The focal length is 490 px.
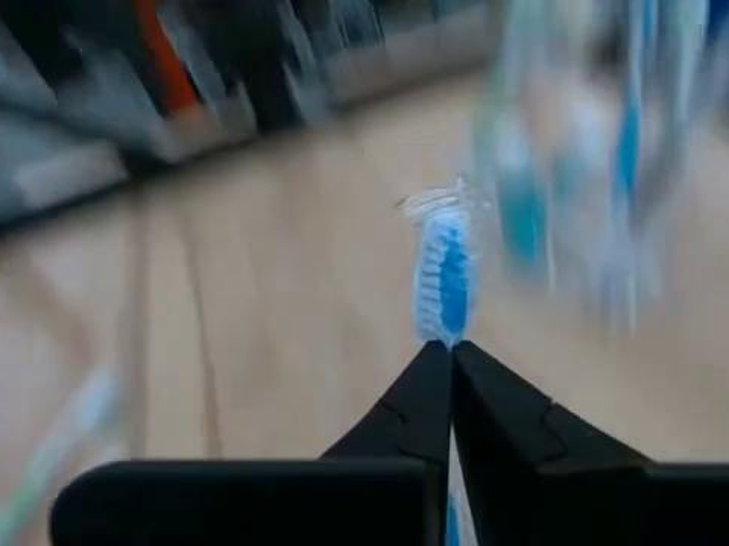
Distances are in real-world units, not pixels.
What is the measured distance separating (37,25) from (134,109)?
11.6 centimetres

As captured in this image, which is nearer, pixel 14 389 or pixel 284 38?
pixel 14 389

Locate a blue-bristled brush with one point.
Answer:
(444, 288)

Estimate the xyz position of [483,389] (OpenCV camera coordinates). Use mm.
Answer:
(19, 19, 78)

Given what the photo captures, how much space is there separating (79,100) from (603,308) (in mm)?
577

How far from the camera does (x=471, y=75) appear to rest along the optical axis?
63.2 cm

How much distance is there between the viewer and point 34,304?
464 mm

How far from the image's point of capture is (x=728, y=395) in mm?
244

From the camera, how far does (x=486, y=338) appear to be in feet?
1.022

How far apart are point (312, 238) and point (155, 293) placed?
141 mm

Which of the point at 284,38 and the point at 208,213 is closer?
the point at 208,213

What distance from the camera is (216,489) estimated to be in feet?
0.118

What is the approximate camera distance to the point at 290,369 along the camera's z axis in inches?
13.11

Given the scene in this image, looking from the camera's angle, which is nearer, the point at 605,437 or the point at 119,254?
the point at 605,437

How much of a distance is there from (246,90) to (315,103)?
0.082 m

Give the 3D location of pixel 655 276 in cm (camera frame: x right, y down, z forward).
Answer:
(19.5, 0.3, 31.5)

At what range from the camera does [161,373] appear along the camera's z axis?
35.9 cm

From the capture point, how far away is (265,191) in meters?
0.523
